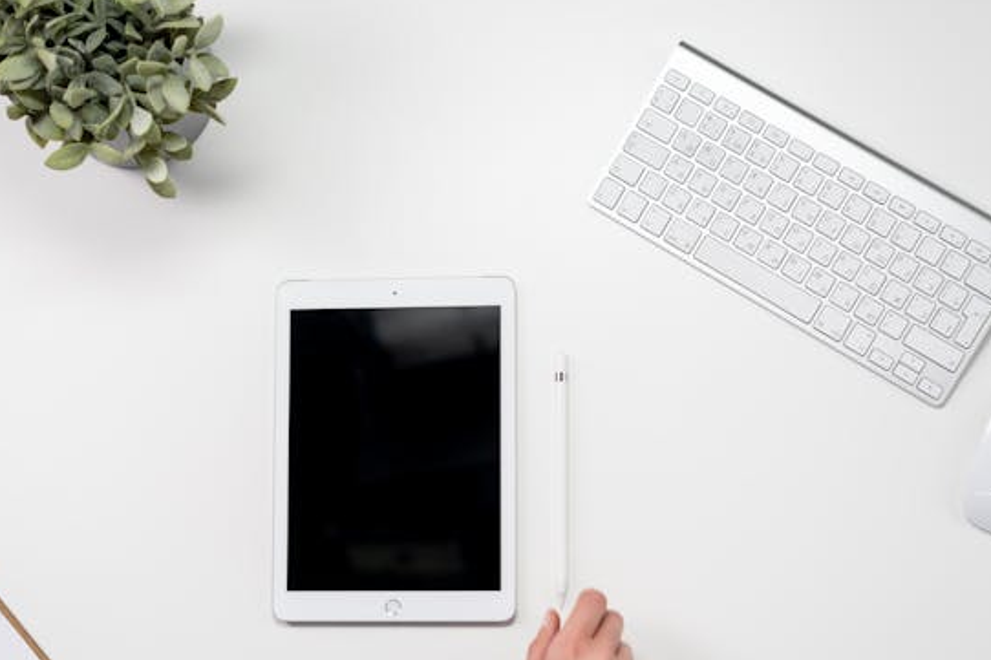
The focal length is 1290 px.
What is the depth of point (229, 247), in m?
0.92
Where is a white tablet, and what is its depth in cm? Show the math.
Position in the image: (395, 450)
Edge pixels: (392, 618), (399, 282)
Span in the image = √((399 - 392)² + (618 - 282)²) = 336 px
True span ≈ 23.2 cm
Distance = focal length × true span / span in the image = 1290 × 23.2 / 336 = 89.1 cm
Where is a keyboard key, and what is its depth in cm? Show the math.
Position in the image: (756, 280)
Edge pixels: (699, 245), (814, 313)
Span in the image = √((814 - 699)² + (313 - 245)²) = 134 px
True span ≈ 9.2 cm
Distance = focal length × true span / span in the image = 1290 × 9.2 / 134 = 88.6 cm
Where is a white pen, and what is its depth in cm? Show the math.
Position in the image: (562, 481)
Edge pixels: (562, 353), (562, 611)
Span in the image = 611 - 353 = 258 px
True span ≈ 17.6 cm
Distance = focal length × true span / span in the image = 1290 × 17.6 / 258 = 88.0 cm
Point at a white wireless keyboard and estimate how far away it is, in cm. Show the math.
Position in the image: (812, 223)
Edge pixels: (637, 125), (988, 326)
Span in the image = √((988 - 637)² + (326 - 125)²) = 404 px
True span ≈ 28.0 cm
Distance = focal length × true span / span in the image = 1290 × 28.0 / 404 = 89.4 cm
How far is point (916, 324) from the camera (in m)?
0.88
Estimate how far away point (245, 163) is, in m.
0.92
